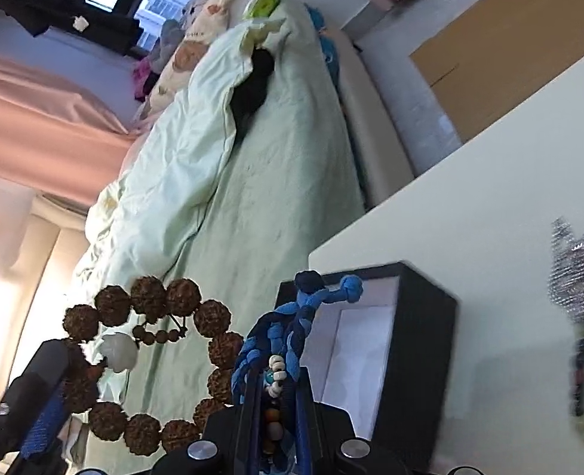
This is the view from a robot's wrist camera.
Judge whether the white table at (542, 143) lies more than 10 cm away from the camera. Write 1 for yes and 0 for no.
1
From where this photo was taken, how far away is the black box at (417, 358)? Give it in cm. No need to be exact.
17 cm
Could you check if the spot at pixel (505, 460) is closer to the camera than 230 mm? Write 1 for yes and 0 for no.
1
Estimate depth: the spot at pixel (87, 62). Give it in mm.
2153 mm
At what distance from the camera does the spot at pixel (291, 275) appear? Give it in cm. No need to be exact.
38 cm
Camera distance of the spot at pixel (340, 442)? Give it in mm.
76 mm
